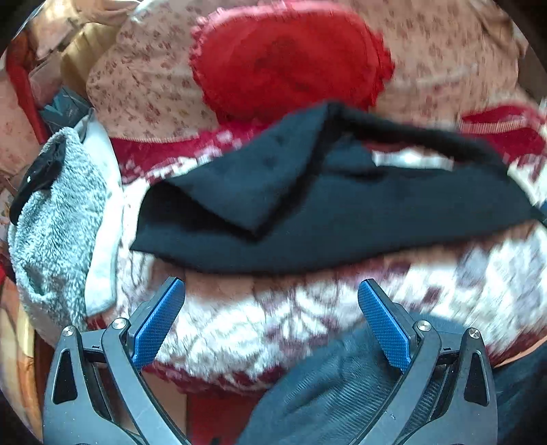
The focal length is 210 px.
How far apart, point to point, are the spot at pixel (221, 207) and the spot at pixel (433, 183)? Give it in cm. 24.9
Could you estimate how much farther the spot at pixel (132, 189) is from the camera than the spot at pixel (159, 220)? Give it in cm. 13.2
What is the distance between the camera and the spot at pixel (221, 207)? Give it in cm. 21.2
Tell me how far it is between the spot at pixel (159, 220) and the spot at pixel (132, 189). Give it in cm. 21.0
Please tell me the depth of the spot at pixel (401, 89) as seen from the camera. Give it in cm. 36.5
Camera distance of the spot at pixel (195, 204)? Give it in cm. 22.3
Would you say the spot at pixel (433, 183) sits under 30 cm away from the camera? yes
